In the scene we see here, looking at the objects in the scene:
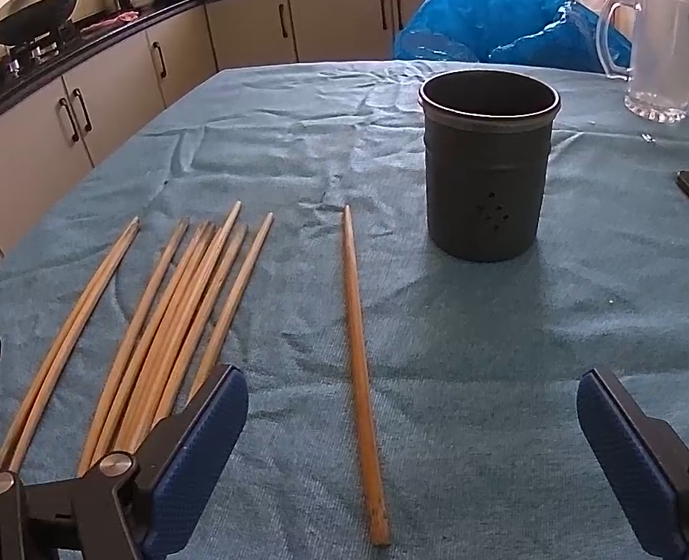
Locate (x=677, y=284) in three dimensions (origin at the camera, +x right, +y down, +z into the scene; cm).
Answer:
(20.8, 0.7, 23.2)

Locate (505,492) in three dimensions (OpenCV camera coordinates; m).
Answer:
(0.065, 0.092, 0.169)

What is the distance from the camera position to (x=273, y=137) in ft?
1.455

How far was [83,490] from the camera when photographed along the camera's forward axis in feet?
0.222

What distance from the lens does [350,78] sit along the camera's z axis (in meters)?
0.555

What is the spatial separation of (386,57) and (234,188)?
129.5 cm

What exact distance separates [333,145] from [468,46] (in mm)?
515

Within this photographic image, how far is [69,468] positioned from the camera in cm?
19.9

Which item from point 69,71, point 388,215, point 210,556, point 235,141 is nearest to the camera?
point 210,556

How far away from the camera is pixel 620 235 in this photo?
274mm

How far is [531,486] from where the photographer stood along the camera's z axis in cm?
16.9

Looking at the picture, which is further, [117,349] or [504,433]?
[117,349]

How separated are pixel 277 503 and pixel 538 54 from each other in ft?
2.131

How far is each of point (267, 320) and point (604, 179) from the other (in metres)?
0.284

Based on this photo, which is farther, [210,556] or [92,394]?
[92,394]

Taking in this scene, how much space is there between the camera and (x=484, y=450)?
186 millimetres

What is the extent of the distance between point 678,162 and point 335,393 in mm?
367

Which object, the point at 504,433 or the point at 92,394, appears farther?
the point at 92,394

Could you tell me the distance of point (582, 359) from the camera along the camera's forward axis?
210 mm

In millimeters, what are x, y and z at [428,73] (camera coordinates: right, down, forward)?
(103, -265, 536)

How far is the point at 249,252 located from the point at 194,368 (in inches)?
3.65

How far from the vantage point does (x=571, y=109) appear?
1.411 ft

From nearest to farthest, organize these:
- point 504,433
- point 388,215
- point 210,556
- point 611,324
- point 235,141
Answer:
point 210,556, point 504,433, point 611,324, point 388,215, point 235,141
